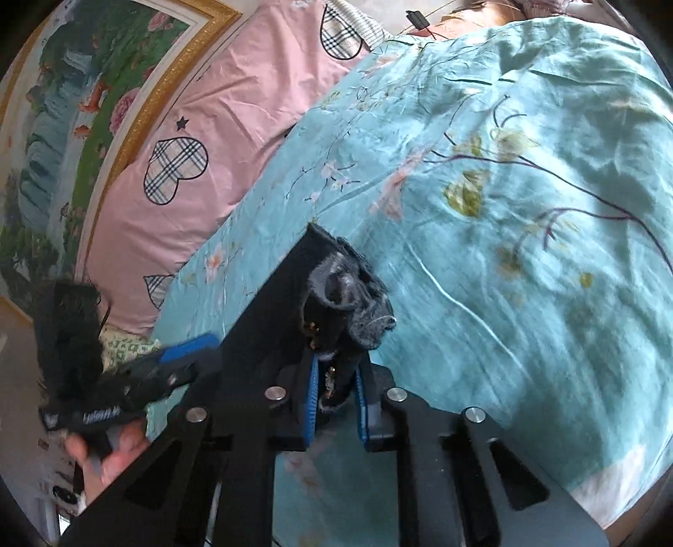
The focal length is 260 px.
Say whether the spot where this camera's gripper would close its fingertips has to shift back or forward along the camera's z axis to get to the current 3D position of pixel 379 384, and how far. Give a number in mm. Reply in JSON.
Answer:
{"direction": "back", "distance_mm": 44}

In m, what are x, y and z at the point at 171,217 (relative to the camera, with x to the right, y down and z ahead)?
(-0.439, -0.160, 0.586)

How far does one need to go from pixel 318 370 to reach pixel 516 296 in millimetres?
84

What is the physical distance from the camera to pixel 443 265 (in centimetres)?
11.5

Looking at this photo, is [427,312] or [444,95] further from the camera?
[444,95]

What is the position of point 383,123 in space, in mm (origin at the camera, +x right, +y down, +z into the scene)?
(53, -162, 238)

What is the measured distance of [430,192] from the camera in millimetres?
135

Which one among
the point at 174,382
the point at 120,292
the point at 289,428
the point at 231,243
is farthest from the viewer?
the point at 120,292

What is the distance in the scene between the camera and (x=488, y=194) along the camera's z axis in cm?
10.7

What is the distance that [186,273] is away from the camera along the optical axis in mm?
656

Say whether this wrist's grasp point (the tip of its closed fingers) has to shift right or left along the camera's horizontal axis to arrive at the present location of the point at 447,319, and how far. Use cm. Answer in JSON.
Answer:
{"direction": "right", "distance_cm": 4.7}

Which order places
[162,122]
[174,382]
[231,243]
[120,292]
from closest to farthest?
[174,382], [231,243], [162,122], [120,292]

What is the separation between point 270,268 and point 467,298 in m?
0.239

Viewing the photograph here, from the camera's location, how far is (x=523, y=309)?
74 millimetres

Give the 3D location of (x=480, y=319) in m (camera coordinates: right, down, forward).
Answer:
(0.057, 0.017, 0.089)

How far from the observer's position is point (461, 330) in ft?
0.306

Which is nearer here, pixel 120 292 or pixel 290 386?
pixel 290 386

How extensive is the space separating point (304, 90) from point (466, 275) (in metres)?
0.607

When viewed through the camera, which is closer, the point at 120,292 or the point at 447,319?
the point at 447,319

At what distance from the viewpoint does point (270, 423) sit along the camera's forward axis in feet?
0.215

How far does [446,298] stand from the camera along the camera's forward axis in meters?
0.107

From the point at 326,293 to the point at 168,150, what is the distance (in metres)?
0.702

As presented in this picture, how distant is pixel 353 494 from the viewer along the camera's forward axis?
0.087m

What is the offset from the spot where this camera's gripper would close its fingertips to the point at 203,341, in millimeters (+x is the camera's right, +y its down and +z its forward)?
(-115, 20, 72)

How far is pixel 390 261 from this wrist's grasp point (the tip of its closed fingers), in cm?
5.6

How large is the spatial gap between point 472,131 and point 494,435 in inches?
6.27
